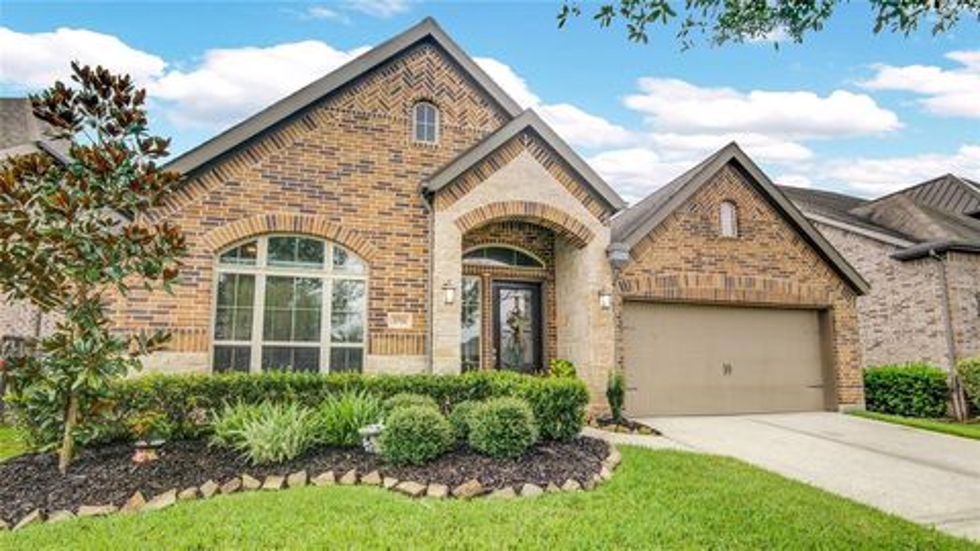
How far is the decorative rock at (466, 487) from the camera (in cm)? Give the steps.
Edges: (452, 493), (483, 485)
Physical size: about 29.0 cm
Size in pixels = sqrt((483 - 452)^2 + (493 - 485)^2) = 32 px
Focal length: about 570 px
Distance = focal length * physical size / size in pixels = 570 * 29.0 / 32 = 516.6 cm
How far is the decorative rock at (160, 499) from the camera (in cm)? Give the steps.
Edges: (142, 508), (177, 495)
Physical size: about 32.6 cm
Size in pixels = sqrt((177 - 142)^2 + (508 - 495)^2) = 37 px
Distance = focal length * physical size / size in pixels = 570 * 32.6 / 37 = 502.2 cm
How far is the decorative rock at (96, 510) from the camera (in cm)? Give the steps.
Edges: (77, 511), (117, 510)
Physical size: about 34.4 cm
Size in pixels = sqrt((117 - 77)^2 + (511 - 510)^2) = 40 px
Distance = focal length * physical size / size in pixels = 570 * 34.4 / 40 = 490.2 cm
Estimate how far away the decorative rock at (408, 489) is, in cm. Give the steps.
Edges: (397, 484), (424, 492)
Physical size: about 26.8 cm
Size in pixels = sqrt((424 - 397)^2 + (492 - 484)^2) = 28 px
Distance = focal length * physical size / size in pixels = 570 * 26.8 / 28 = 545.6 cm
